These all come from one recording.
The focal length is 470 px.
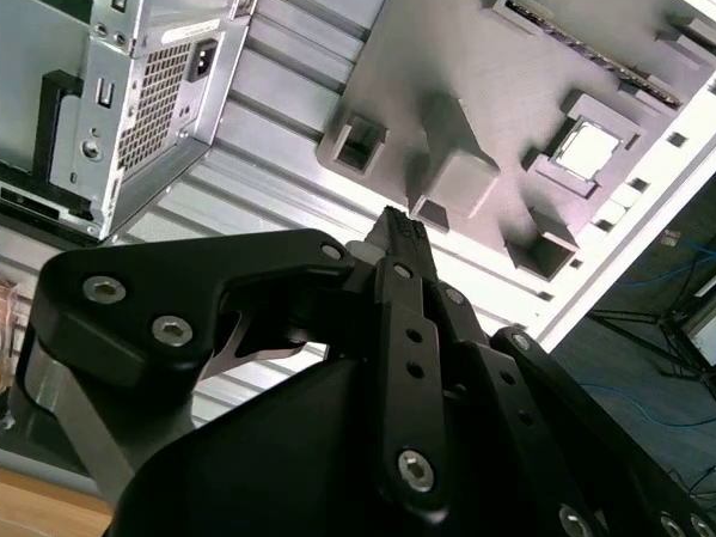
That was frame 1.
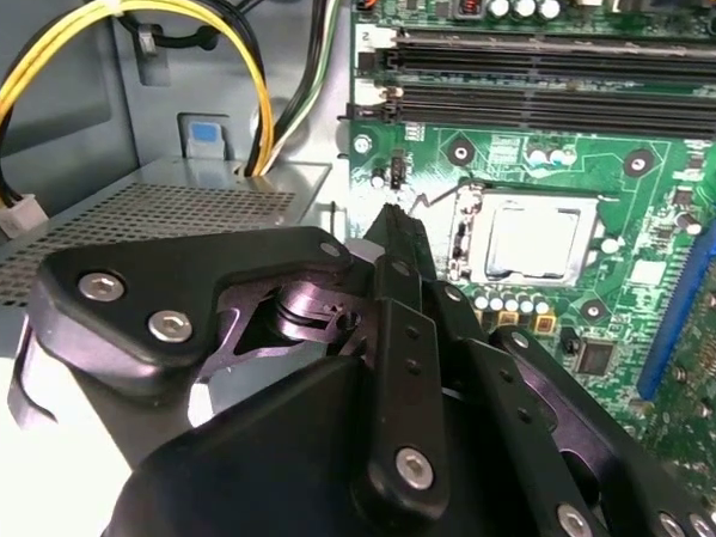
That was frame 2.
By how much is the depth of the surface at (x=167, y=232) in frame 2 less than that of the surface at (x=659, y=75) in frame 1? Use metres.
0.16
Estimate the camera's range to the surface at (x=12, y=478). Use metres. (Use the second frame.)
0.12
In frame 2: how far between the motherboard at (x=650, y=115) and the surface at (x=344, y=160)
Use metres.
0.13
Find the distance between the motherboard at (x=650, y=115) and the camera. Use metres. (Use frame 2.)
0.19
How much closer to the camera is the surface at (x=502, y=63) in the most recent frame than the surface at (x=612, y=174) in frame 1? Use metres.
0.17
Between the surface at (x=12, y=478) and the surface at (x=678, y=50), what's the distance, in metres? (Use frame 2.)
0.24
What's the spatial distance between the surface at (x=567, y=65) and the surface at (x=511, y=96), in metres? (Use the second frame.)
0.02
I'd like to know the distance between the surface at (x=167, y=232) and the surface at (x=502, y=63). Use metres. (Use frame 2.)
0.14
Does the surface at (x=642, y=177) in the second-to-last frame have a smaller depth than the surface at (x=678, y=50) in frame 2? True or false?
False
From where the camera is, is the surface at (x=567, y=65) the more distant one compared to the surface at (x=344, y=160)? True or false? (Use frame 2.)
False
